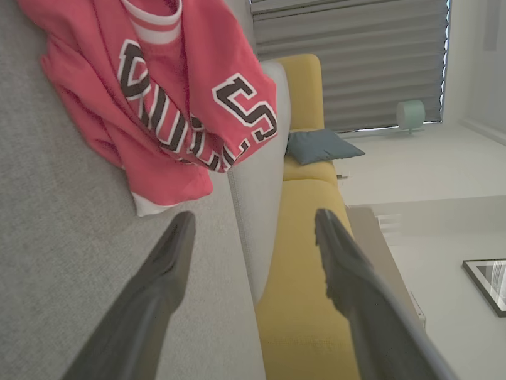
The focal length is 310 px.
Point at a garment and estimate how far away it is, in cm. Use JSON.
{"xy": [162, 84], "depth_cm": 18.2}
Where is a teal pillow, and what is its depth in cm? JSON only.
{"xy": [318, 146], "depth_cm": 202.4}
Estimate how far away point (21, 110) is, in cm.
14.2
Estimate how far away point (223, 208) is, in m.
0.42
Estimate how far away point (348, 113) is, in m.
3.71
